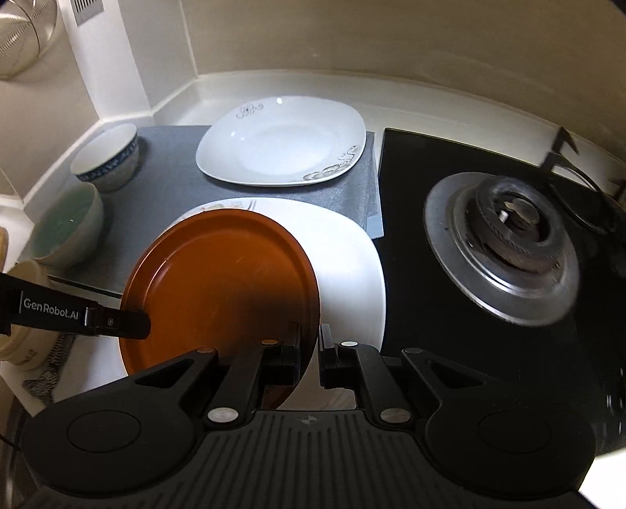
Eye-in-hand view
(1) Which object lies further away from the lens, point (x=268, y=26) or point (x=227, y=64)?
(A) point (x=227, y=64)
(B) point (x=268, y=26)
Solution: A
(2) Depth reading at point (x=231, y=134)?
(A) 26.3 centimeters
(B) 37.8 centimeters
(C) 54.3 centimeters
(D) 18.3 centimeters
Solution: B
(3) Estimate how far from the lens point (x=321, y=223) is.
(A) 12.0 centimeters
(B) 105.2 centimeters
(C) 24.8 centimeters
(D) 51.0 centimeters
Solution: C
